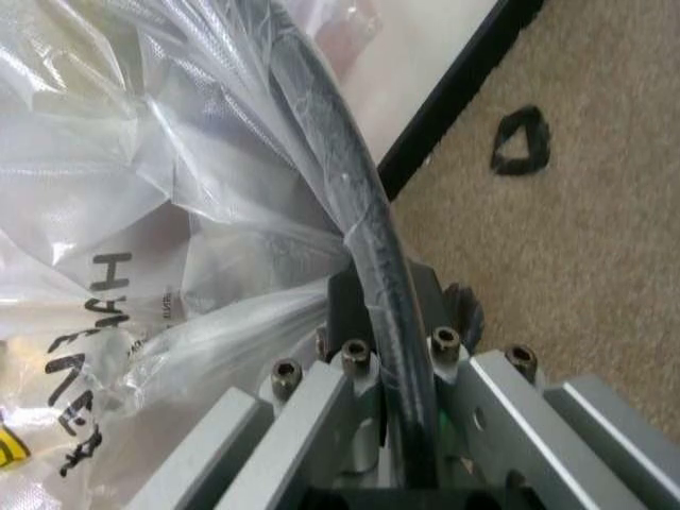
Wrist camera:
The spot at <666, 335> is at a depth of 25.7cm.
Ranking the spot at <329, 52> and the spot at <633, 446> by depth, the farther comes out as the spot at <329, 52>.
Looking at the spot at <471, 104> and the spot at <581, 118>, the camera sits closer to the spot at <581, 118>.
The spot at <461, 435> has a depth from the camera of 8.7cm.
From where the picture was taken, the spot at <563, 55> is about 35.8cm away.
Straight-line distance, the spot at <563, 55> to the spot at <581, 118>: 6.2cm.
